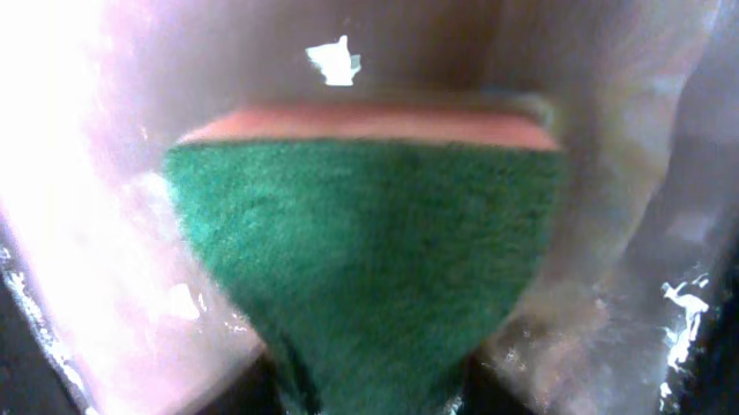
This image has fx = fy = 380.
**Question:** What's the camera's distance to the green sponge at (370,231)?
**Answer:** 6.8 cm.

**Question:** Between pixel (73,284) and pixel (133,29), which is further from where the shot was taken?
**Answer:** Pixel (73,284).

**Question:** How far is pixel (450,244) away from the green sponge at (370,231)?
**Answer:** 1.5 cm.

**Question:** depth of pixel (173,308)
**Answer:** 10.1 cm.

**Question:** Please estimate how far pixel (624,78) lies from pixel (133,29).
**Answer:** 8.9 cm.

